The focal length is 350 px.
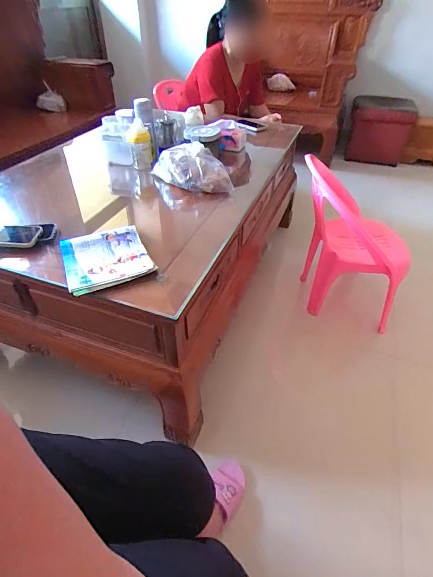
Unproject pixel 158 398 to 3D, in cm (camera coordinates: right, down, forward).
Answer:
(-15.0, 28.5, 89.9)

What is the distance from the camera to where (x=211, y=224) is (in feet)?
3.41

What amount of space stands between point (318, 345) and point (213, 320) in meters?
0.75

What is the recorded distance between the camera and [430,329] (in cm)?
139.2

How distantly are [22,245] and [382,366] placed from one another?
1.33 m

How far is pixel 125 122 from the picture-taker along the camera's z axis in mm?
1218

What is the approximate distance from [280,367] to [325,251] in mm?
555

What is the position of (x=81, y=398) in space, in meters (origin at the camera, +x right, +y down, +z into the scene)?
(-0.418, 0.340, 1.071)

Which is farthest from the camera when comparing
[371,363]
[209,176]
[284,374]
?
[284,374]

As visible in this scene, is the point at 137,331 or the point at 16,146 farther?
the point at 16,146

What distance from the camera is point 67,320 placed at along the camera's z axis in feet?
2.84

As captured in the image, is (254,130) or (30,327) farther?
(254,130)

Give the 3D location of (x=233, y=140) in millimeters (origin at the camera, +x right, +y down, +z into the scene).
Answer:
(65, -578, 1343)

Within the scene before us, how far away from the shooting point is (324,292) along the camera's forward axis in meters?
1.40

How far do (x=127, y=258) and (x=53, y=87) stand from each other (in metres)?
2.08

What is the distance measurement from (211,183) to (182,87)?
1382 mm

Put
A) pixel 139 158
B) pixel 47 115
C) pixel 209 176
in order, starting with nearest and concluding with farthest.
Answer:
pixel 209 176
pixel 139 158
pixel 47 115

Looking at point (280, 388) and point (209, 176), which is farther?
point (280, 388)

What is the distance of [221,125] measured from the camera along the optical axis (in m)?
1.30

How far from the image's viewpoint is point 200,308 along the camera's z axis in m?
0.88

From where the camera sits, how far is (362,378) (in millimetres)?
1419

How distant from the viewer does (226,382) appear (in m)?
1.61

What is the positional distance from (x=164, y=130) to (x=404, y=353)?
4.176 feet
